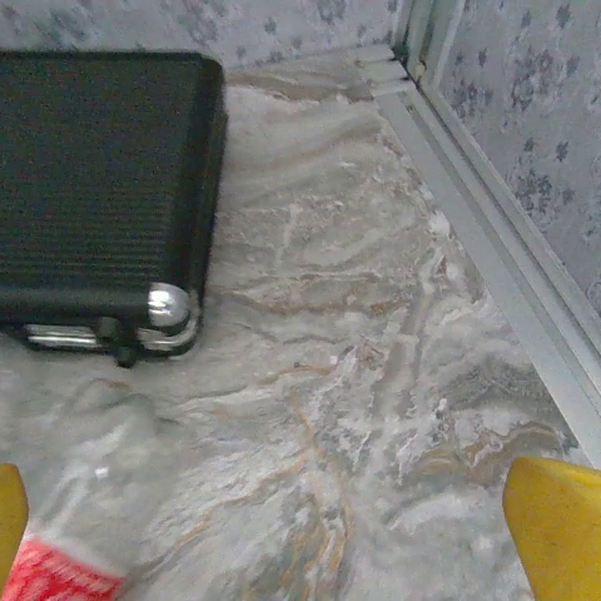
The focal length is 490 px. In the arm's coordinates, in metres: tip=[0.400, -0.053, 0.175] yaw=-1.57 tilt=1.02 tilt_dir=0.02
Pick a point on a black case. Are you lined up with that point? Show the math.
Black case: at (38, 187)
Where the gripper would land if it went straight down: (276, 563)
Error right in the image ≈ -0.124 m
Error up in the image ≈ 0.178 m
Image right, in the arm's axes = (cos(yaw), sin(yaw)) = (cos(-1.57), sin(-1.57)) = (0.001, -1.000)
Image up, in the arm's axes = (-sin(yaw), cos(yaw)) = (1.000, 0.001)
Move = error right × image right + error up × image up = -0.124 × (0.001, -1.000) + 0.178 × (1.000, 0.001) = (0.178, 0.124) m
New position = tip + move = (0.400, -0.053) + (0.178, 0.124) = (0.578, 0.071) m
Length of the move = √(0.178² + 0.124²) = 0.217 m
Lined up (within 0.02 m)? 0.217 ≥ 0.02, so no
